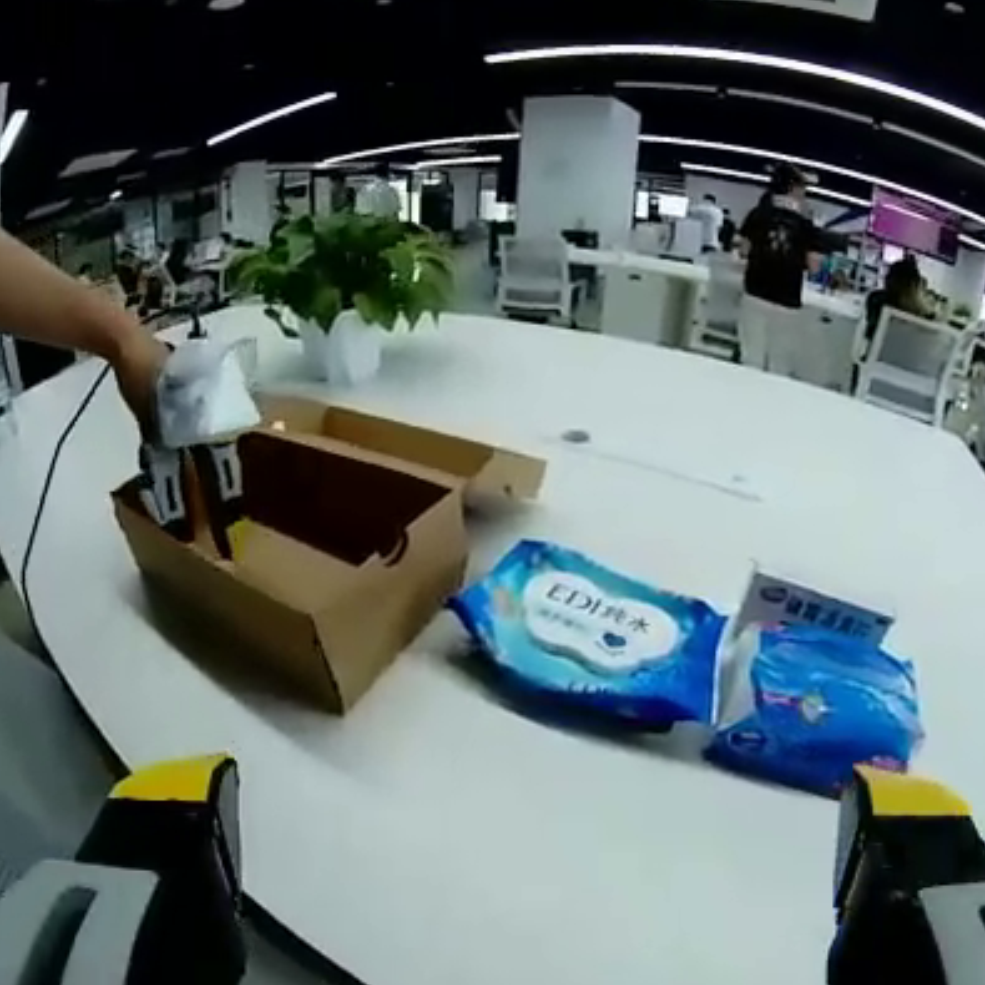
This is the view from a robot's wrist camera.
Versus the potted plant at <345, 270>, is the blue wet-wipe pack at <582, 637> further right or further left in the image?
right
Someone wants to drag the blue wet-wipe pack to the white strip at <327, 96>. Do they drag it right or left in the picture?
left
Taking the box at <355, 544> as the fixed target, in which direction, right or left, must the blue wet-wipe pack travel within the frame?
left
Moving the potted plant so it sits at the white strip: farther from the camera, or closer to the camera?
farther
